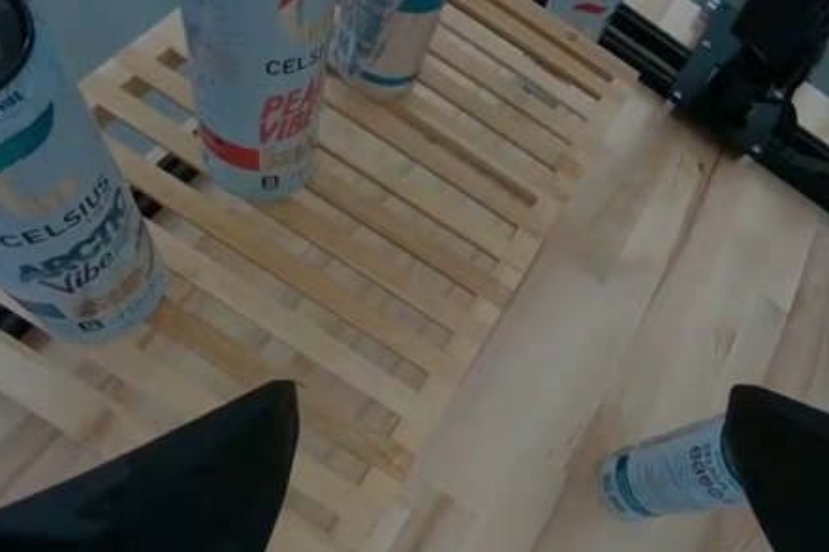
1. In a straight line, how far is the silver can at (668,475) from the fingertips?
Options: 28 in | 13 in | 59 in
13 in
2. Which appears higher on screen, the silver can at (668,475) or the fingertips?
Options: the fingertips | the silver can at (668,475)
the fingertips
